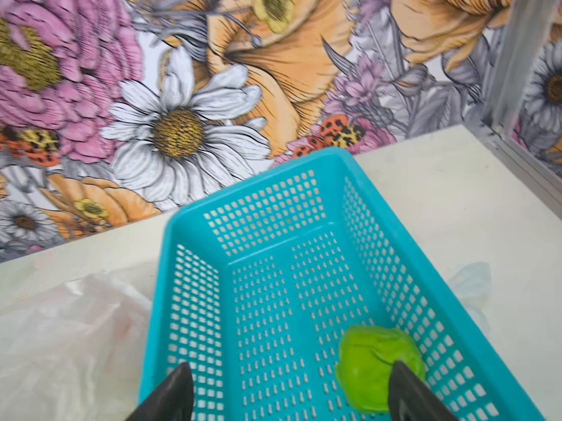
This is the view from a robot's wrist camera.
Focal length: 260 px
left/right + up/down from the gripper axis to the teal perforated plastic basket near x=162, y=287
left by 14.2 centimeters and down by 9.4 centimeters
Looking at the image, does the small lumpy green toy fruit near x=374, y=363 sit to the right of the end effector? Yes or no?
yes
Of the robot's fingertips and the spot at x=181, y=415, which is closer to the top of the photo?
the robot's fingertips
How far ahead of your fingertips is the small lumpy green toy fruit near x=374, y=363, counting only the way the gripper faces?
8.1 centimeters
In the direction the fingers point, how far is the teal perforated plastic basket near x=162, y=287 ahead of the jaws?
16.0 centimeters
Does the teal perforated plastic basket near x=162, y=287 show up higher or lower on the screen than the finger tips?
higher
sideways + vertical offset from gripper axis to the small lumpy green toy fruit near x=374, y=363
right by 6.8 centimeters and down by 10.3 centimeters
